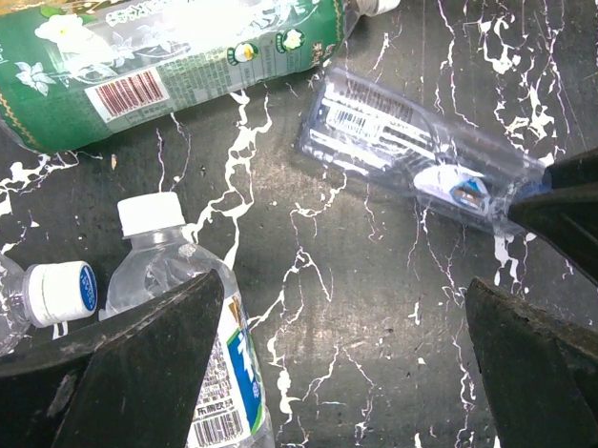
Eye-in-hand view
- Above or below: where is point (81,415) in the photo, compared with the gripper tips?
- Below
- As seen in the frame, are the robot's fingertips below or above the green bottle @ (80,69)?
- Below
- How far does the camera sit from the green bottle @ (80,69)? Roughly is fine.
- About 7 inches
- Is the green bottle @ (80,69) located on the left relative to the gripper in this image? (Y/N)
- Y
